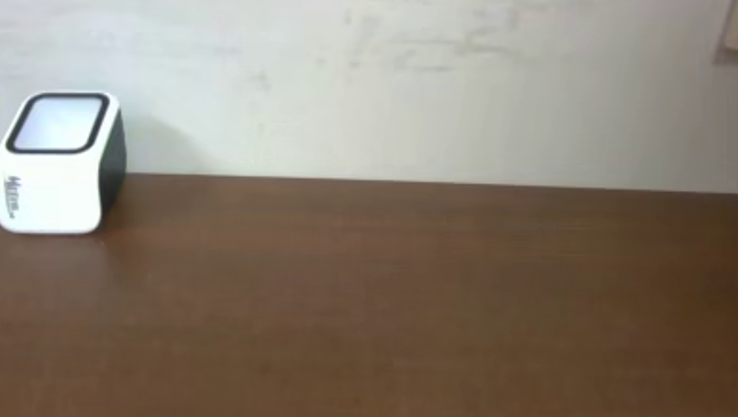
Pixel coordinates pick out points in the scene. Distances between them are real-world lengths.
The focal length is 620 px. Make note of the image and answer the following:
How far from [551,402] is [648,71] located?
1.217 ft

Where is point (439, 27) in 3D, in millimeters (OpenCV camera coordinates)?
(63, -163, 575)

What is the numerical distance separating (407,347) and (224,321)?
4.91 inches

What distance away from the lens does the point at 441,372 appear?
14.75 inches

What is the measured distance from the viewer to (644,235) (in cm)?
55.8

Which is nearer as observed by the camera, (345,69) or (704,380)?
(704,380)

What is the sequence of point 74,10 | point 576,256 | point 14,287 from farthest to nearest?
1. point 74,10
2. point 576,256
3. point 14,287

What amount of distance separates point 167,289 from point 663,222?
44.5 centimetres

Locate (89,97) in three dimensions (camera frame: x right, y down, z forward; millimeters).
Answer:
(-255, -101, 551)

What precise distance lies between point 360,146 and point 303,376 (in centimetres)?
30.9

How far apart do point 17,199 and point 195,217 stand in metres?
0.146

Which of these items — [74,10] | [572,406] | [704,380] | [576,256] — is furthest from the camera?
[74,10]

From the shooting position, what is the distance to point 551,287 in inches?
18.50

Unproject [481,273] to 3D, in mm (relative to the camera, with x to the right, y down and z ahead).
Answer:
(87, 52, 484)

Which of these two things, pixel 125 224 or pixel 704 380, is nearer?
pixel 704 380

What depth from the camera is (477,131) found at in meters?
0.620

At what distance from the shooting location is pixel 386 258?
49.5cm

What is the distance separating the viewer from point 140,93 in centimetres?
59.6

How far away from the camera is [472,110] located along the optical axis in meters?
0.610

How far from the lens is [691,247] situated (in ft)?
1.783

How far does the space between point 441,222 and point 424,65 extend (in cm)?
15.0

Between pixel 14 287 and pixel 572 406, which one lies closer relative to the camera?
pixel 572 406

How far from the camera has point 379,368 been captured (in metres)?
0.374
